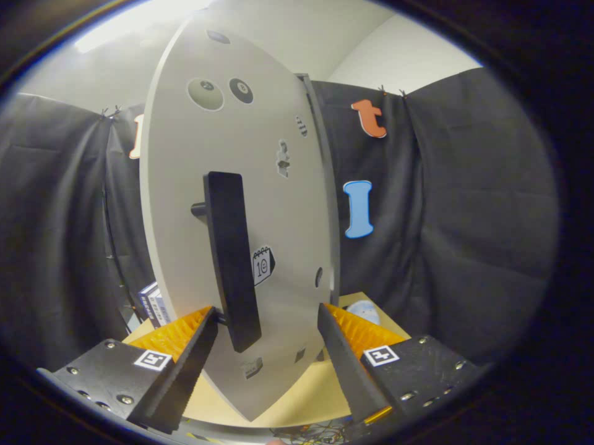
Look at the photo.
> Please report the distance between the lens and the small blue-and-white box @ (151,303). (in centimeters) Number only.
54.3
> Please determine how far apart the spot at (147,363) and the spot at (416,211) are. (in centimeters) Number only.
118.0
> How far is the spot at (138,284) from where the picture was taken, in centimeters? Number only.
77.1
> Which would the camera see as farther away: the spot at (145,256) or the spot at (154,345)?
spot at (145,256)
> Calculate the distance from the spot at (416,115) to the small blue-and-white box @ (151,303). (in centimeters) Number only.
166.1
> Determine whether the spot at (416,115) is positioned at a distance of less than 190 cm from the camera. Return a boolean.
true
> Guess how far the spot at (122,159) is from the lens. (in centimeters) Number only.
69.5
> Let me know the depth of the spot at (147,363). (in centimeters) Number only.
4.7
